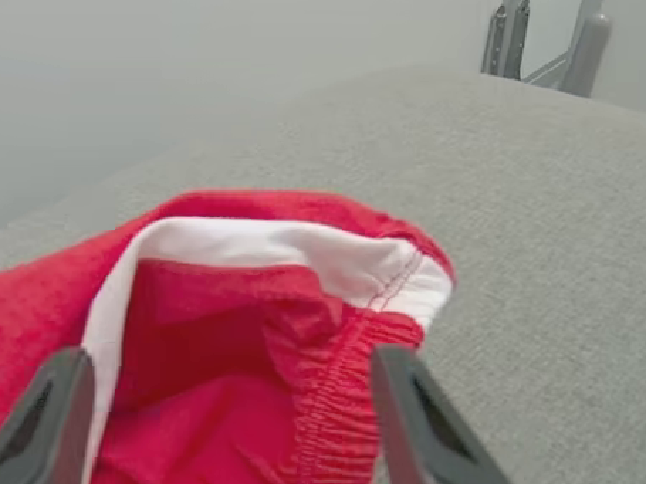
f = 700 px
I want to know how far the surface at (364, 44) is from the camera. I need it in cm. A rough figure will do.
The surface at (364, 44) sits about 100 cm away.

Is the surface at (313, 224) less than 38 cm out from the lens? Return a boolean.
true

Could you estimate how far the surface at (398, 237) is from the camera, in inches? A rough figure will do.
Roughly 7 in.

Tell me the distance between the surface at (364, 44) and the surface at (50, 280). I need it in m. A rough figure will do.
It comes to 0.87 m.

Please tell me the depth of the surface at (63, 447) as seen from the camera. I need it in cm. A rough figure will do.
Depth: 8 cm.

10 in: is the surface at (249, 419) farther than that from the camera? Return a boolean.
false

